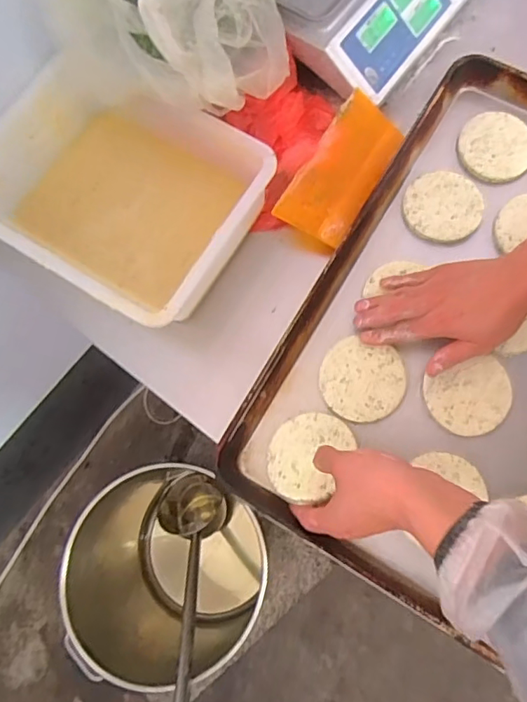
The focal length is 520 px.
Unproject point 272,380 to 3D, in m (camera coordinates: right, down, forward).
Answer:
(0.015, 0.028, 0.574)

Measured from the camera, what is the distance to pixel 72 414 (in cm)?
129.5

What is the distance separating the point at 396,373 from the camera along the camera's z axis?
569 millimetres

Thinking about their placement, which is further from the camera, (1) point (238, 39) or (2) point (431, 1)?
(2) point (431, 1)

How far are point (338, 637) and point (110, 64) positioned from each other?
49.33 inches

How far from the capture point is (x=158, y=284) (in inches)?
25.76

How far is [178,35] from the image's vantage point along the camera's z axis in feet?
1.670

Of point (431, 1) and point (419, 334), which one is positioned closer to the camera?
point (419, 334)

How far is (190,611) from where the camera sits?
1.111 metres

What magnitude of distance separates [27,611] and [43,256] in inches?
45.83

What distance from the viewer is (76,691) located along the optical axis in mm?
1380

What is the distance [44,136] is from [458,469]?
628 millimetres

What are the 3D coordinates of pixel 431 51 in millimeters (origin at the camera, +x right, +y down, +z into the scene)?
(234, -415, 659)

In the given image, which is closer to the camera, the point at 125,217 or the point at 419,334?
the point at 419,334

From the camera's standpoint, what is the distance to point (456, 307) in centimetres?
51.9

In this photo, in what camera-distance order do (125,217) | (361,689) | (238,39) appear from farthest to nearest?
1. (361,689)
2. (125,217)
3. (238,39)

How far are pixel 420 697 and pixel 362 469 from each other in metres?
1.052

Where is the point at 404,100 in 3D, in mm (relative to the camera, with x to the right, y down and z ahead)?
(194, -342, 659)

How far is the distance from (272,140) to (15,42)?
0.834 m

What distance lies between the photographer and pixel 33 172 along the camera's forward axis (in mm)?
676

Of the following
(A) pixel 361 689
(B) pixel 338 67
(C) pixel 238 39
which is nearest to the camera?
(C) pixel 238 39

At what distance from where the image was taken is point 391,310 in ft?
1.795

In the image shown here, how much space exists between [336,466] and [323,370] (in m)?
0.139
